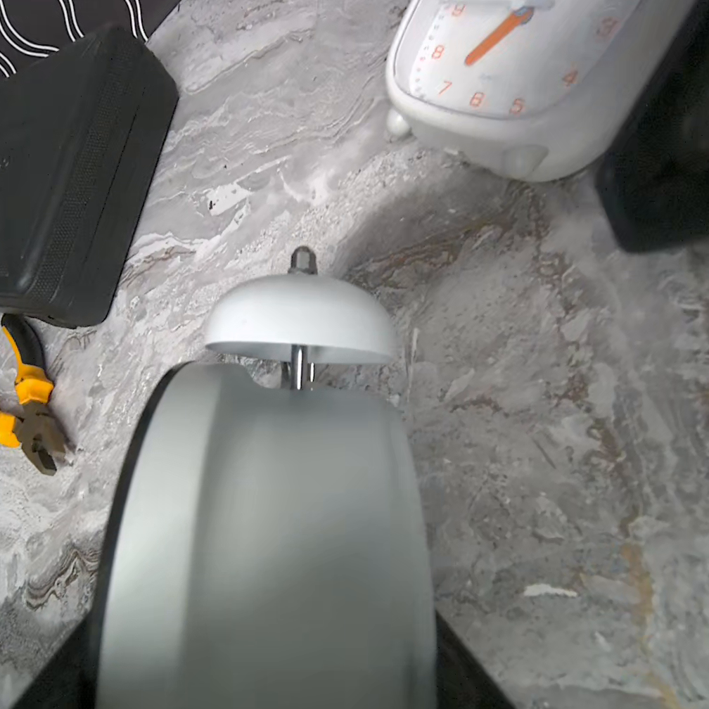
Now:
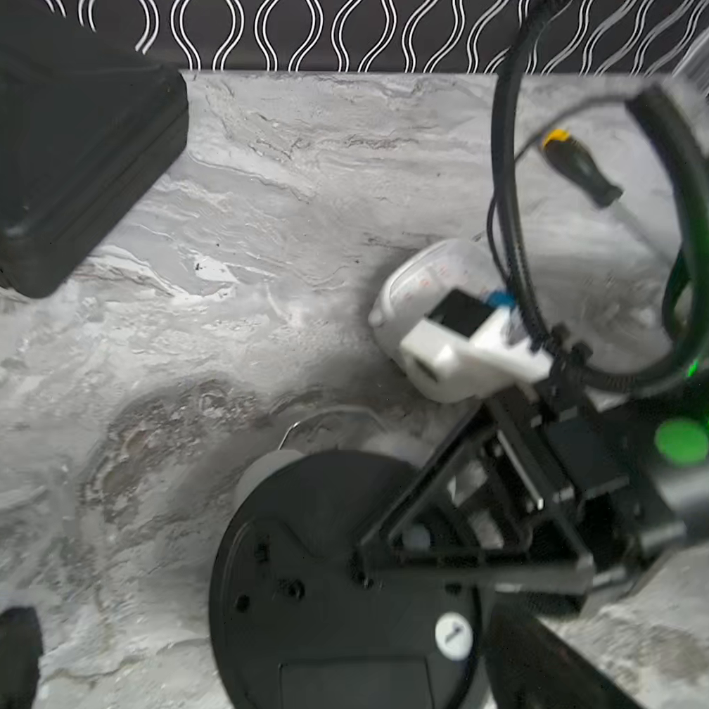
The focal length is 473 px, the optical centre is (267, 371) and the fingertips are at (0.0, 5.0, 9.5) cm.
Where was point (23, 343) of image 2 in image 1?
[99, 368]
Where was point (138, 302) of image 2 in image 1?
[168, 278]
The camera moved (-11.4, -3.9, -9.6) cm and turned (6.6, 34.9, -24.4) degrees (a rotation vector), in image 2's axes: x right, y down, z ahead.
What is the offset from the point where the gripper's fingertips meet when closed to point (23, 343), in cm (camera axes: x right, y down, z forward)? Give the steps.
In image 1: (99, 368)
Lens distortion: small
Without the rotation = (99, 368) rotated by (-6.6, -34.9, 24.4) degrees = (-361, 240)
Disparity in x = -361 - 23 = -384 px
Pixels from centre = -361 - 267 = -628 px
Depth = (focal length * move right - pixels from centre * move ahead) / disparity = (473 * (-11.4) - (-628) * (-9.6)) / (-384) = (-5392.2 - 6028.8) / (-384) = -11421 / (-384) = 29.7 cm
Right of the camera ≈ -15.3 cm
Down from the camera ≈ -1.6 cm
Offset = (right, down, depth) - fingertips = (-15.3, -1.6, 29.7) - (0.0, 5.0, 9.5) = (-15.3, -6.6, 20.2) cm
Would the fingertips close on that exact spot? no
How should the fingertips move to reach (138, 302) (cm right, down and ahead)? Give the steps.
In image 1: (168, 278)
Lens distortion: small
Without the rotation = (168, 278) rotated by (-6.6, -34.9, 24.4) degrees = (-150, 191)
Disparity in x = -150 - 138 = -288 px
Pixels from centre = -150 - 267 = -417 px
Depth = (focal length * move right - pixels from centre * move ahead) / disparity = (473 * (-11.4) - (-417) * (-9.6)) / (-288) = (-5392.2 - 4003.2) / (-288) = -9395.4 / (-288) = 32.6 cm
Right of the camera ≈ -8.9 cm
Down from the camera ≈ -4.5 cm
Offset = (right, down, depth) - fingertips = (-8.9, -4.5, 32.6) - (0.0, 5.0, 9.5) = (-8.9, -9.5, 23.1) cm
Would the fingertips close on that exact spot? no
